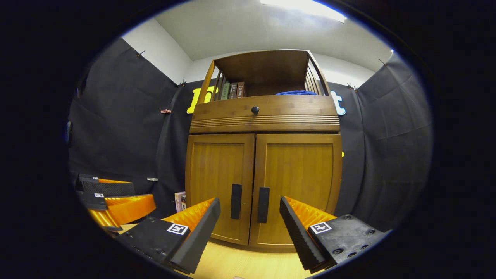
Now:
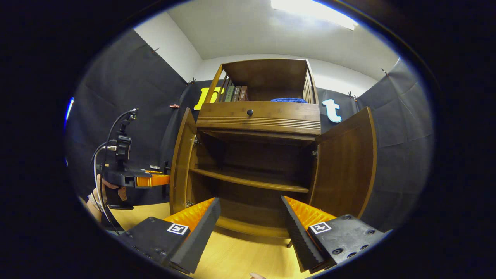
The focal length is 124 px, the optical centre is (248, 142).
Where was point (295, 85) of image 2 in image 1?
[296, 78]
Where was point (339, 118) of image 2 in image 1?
[343, 110]
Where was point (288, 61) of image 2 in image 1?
[288, 51]
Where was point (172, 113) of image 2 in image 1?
[164, 119]
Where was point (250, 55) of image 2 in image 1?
[241, 52]
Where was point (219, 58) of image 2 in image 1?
[209, 57]
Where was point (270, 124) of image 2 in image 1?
[282, 123]
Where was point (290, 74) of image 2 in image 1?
[291, 66]
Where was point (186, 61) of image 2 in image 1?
[175, 63]
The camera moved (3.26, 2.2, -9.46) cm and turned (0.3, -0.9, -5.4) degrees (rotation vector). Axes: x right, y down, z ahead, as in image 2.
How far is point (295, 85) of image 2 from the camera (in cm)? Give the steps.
Same point in image 1: (296, 78)
Lens distortion: too large to triangulate
Estimated depth ≈ 83.0 cm
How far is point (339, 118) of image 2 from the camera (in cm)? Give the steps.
Same point in image 1: (343, 110)
Lens distortion: too large to triangulate
Estimated depth ≈ 90.3 cm
